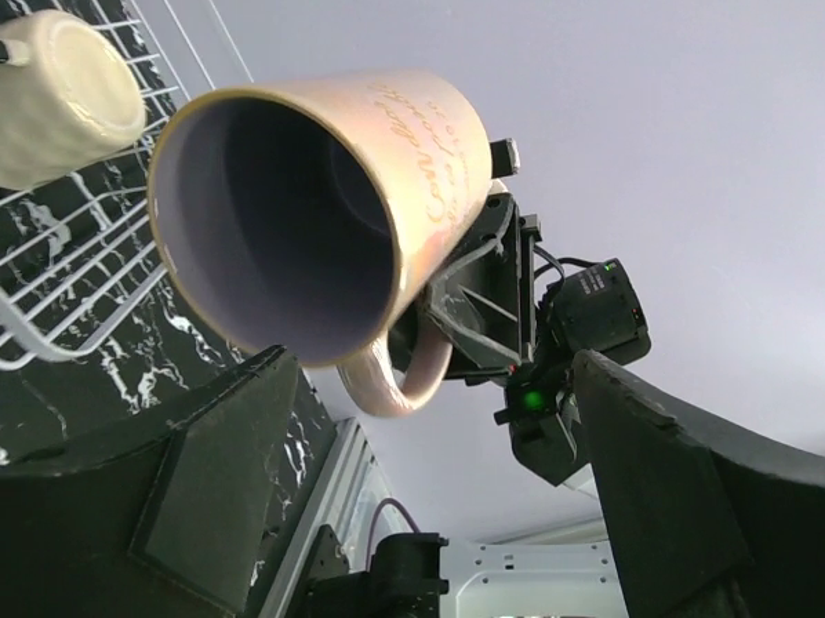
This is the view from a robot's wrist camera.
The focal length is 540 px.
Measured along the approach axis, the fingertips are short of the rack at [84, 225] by 9.1 in.
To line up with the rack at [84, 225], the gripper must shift left.
